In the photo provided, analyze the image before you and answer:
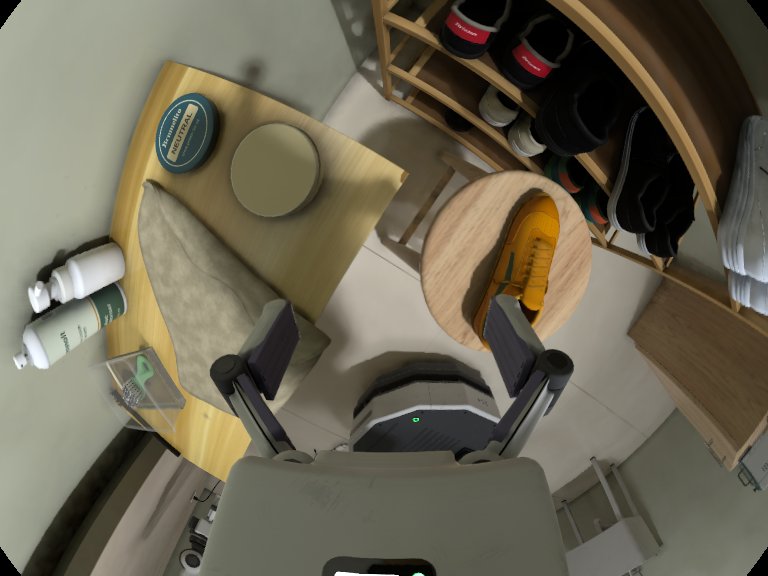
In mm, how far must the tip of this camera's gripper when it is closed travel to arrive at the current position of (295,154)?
137

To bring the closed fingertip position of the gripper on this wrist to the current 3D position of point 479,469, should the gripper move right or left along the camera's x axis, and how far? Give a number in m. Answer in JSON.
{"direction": "right", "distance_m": 0.016}

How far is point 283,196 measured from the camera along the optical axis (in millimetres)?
190

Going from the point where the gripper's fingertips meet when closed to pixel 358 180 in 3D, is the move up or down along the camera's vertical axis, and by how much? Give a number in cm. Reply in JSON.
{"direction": "up", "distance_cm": 9.7}

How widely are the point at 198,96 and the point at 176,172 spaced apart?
72 mm

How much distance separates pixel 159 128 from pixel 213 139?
7.3 centimetres

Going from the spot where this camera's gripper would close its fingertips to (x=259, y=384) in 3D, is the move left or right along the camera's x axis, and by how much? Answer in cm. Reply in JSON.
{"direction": "left", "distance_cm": 5.3}

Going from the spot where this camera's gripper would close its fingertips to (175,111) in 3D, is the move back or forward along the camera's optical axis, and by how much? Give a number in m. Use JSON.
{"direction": "forward", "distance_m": 0.033}

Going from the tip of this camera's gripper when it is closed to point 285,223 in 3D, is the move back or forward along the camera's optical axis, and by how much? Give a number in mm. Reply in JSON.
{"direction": "forward", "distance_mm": 81}

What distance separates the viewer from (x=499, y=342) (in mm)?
116

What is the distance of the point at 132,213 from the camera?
0.702 ft

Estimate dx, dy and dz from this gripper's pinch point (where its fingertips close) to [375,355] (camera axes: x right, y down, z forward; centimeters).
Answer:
(-3.3, 22.4, 82.9)

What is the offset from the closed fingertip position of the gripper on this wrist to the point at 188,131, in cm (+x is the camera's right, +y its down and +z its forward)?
(-17.6, -15.3, 4.1)

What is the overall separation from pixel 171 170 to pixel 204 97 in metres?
0.073

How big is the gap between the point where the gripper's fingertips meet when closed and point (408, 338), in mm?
819

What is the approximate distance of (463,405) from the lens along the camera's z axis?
72.1 cm

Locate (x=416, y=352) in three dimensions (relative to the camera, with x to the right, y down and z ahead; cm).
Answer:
(11.4, 22.6, 95.4)

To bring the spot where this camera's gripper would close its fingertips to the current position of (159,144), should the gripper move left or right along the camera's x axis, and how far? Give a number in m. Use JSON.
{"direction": "left", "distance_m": 0.217}

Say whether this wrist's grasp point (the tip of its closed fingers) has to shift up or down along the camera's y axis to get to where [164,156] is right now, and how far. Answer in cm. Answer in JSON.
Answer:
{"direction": "up", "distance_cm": 13.8}

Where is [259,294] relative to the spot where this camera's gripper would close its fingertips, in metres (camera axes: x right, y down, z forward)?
(-0.112, -0.009, 0.092)
